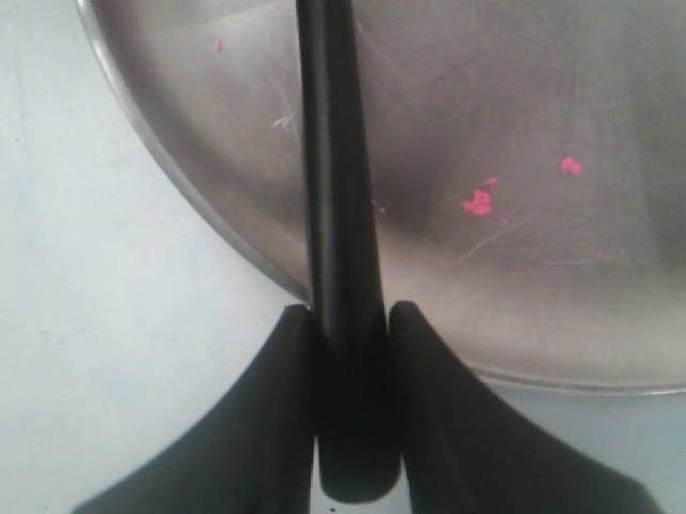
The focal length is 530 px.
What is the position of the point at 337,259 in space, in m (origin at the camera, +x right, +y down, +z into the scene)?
(-0.001, 0.005, 0.111)

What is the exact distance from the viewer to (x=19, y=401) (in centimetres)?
15.8

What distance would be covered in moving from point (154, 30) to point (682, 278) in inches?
5.93

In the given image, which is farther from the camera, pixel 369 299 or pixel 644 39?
pixel 644 39

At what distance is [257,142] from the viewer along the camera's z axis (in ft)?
0.467

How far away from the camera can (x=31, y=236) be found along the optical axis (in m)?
0.156

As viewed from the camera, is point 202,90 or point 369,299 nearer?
point 369,299

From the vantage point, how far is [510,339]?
138 mm

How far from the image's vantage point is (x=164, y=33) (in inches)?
5.52

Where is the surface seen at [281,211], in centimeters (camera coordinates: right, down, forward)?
(-1.6, -0.7, 14.2)

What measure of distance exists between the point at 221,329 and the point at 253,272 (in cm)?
1.9

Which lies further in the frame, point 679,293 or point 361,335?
point 679,293

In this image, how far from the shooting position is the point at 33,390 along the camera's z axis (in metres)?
0.157

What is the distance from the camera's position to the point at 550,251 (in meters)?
0.141

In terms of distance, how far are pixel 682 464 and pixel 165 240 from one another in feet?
0.508

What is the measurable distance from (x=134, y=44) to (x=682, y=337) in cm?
15.9

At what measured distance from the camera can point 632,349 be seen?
0.137m

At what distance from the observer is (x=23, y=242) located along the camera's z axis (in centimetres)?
15.6

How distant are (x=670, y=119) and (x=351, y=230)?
9.0 centimetres

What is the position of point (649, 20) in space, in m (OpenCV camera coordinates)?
(0.078, -0.055, 0.135)

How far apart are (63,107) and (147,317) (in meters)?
0.065
